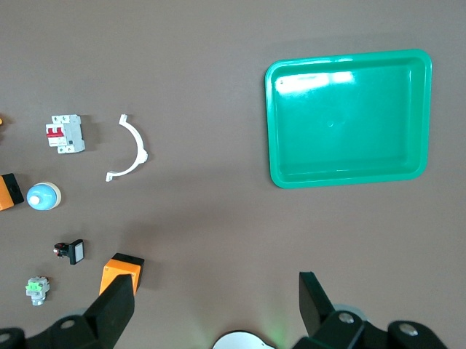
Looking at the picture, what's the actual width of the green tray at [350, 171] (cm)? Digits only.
33.3

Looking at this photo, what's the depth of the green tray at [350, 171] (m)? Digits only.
0.618

